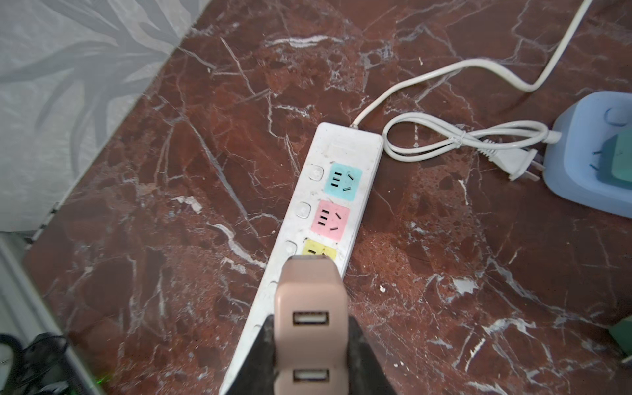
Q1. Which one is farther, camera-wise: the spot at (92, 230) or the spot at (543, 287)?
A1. spot at (92, 230)

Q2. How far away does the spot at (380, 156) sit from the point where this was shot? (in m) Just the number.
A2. 0.245

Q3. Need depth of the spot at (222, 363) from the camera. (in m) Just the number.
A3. 0.254

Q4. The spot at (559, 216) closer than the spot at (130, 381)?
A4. Yep.

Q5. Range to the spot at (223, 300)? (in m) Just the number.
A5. 0.272

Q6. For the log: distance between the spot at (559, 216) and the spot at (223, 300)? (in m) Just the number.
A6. 0.367

